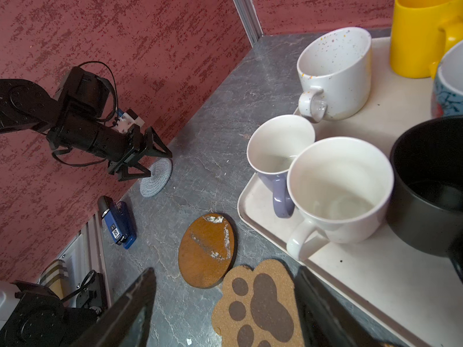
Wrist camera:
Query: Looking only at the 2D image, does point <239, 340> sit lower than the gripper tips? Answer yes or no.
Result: Yes.
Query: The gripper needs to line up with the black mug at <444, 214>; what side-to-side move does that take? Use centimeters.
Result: 15.2 cm to the right.
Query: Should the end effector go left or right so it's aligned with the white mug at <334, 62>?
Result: Right.
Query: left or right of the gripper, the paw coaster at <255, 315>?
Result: Right.
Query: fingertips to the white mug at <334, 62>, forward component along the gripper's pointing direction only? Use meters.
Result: Approximately 0.284 m.
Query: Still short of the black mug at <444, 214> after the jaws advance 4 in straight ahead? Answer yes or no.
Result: No.
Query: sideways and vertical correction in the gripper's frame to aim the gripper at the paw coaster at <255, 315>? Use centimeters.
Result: 4.3 cm to the right, 17.0 cm down.
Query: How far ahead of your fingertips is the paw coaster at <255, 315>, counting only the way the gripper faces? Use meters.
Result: Approximately 0.076 m.
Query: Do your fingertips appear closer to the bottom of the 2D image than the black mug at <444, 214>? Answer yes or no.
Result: Yes.
